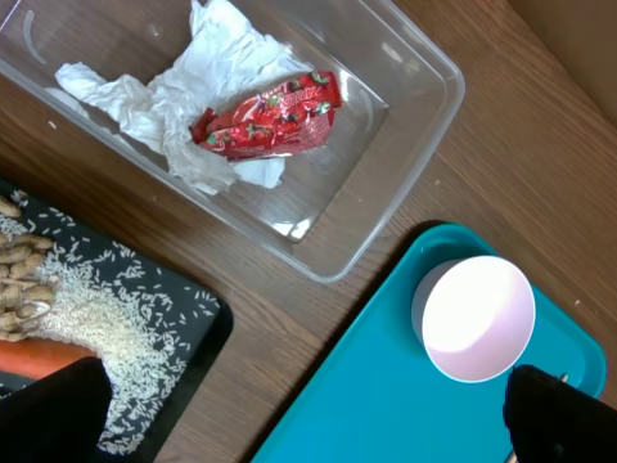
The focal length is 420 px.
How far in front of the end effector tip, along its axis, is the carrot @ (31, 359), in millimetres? About 174mm.
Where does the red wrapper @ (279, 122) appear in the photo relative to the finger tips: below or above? Above.
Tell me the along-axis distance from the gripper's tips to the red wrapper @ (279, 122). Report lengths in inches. About 9.6in.
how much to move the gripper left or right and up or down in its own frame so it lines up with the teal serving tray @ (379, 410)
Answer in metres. Right: 0.072m, then down: 0.278m.
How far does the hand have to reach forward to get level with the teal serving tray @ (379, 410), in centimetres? About 23.1cm.
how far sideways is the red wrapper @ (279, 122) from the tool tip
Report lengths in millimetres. Left: 22mm.
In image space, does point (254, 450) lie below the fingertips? Yes.
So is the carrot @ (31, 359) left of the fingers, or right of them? Left.
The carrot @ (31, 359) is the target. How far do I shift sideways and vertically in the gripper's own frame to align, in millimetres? Left: 216mm, then down: 157mm.
